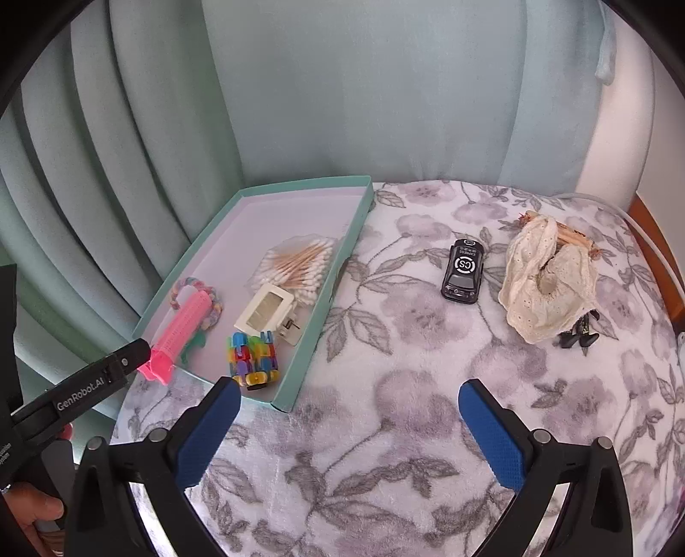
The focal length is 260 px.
In this image, is the spot at [226, 364] over 3.9 in away from the camera? True or false?
true
Report the depth value at the spot at [223, 277].
approximately 11.9 in
Now determine: the spot at [334, 220] or the cream clip at [266, 309], which is farther from the camera?
the spot at [334, 220]
which one closer to camera, the multicolour block toy at [253, 358] or the spot at [254, 194]?
the multicolour block toy at [253, 358]
Of the two, the spot at [314, 282] and the spot at [198, 238], which is closest to the camera?
the spot at [314, 282]
From where this photo was taken, how far away is the spot at [287, 80]?
approximately 9.3 in
What's the length of the vector from the spot at [198, 238] to the cream clip at [266, 309]?
approximately 8.1 in
